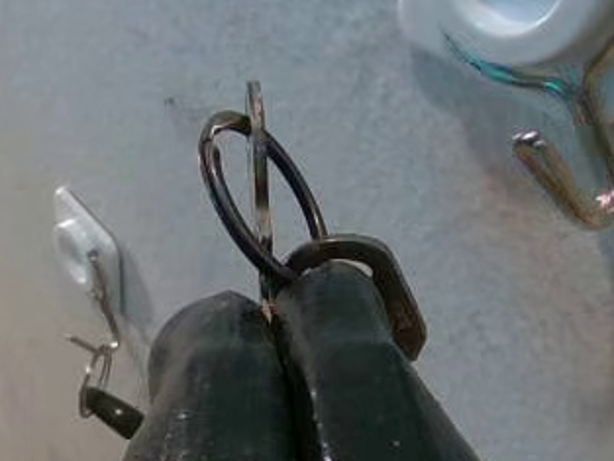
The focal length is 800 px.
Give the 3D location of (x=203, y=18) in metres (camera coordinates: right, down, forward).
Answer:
(-0.027, -0.053, 0.199)

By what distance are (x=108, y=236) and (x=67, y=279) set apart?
0.248 feet

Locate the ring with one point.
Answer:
[252,197]

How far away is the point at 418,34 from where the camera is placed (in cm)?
14.2

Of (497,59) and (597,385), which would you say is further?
(597,385)

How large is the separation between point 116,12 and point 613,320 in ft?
0.53

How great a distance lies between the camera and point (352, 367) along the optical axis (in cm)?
7.2

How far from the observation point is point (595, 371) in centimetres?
15.2

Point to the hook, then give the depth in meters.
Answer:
[607, 199], 0.124 meters

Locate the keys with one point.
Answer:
[279,234]

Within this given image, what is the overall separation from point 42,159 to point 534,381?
238 mm

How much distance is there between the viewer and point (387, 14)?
15.2cm

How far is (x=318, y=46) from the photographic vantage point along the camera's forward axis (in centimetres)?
17.0

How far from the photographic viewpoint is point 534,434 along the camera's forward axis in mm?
171

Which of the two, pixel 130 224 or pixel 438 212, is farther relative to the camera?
pixel 130 224

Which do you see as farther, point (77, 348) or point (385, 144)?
point (77, 348)

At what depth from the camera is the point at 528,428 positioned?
17.2cm

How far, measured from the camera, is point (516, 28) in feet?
0.41

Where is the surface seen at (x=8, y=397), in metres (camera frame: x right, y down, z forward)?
(-0.243, 0.136, 0.608)

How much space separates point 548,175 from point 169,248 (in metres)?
0.17
